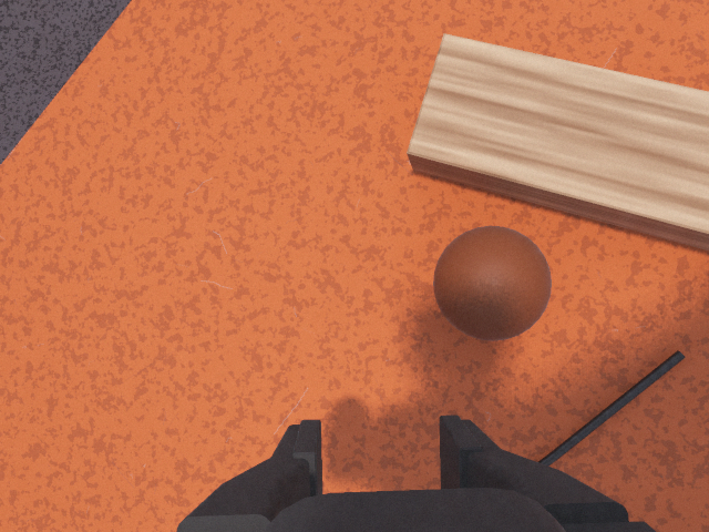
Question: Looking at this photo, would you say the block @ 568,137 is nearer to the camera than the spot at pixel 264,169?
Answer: yep

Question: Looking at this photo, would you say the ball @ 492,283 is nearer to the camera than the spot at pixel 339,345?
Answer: yep

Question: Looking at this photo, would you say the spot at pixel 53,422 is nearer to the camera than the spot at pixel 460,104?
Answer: nope

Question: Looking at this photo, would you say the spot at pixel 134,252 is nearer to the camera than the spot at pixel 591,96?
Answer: nope

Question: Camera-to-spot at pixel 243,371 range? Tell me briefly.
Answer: Approximately 0.25 meters.

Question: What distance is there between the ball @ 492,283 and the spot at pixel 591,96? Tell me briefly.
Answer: Roughly 0.08 meters in a straight line.

